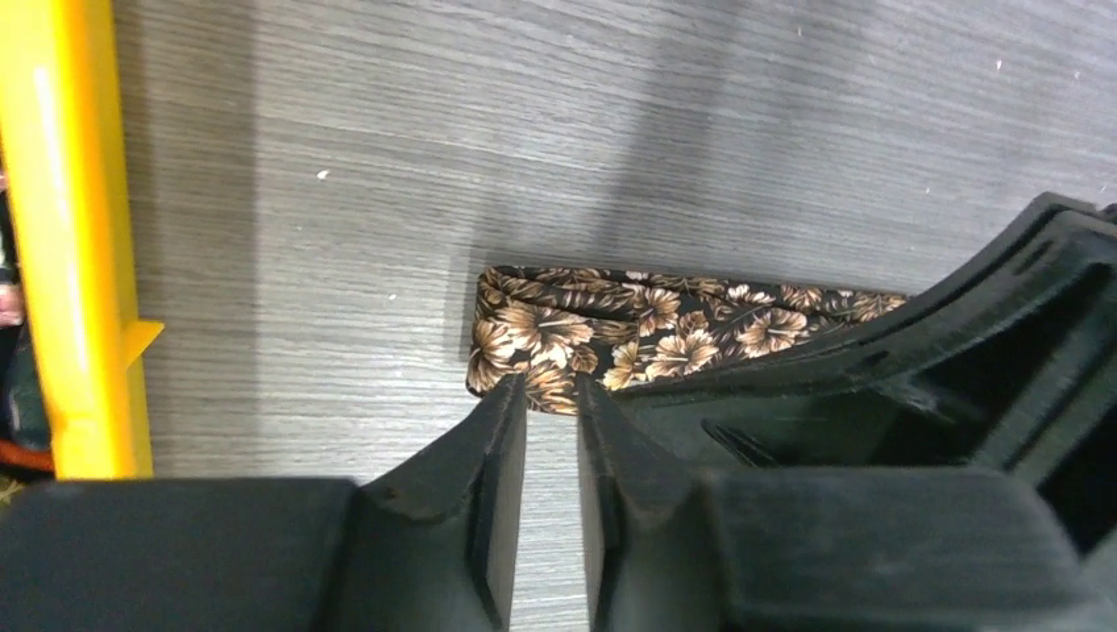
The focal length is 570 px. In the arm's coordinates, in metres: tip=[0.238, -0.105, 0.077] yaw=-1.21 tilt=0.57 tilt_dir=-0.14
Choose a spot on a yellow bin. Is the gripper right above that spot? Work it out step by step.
Yellow bin: at (59, 99)
Where the gripper would land: (511, 326)
Error right in the picture ≈ -0.091 m
Error up in the picture ≈ 0.072 m
Picture right, in the arm's axes = (cos(yaw), sin(yaw)) = (cos(-1.21), sin(-1.21)) = (0.353, -0.936)
Picture up, in the arm's axes = (-sin(yaw), cos(yaw)) = (0.936, 0.353)
Move = error right * picture right + error up * picture up = -0.091 * (0.353, -0.936) + 0.072 * (0.936, 0.353) = (0.035, 0.111) m
Target = tip + move = (0.238, -0.105) + (0.035, 0.111) = (0.273, 0.006) m
Length of the move = sqrt(0.035^2 + 0.111^2) = 0.116 m
Lined up (within 0.02 m)? 0.116 >= 0.02, so no
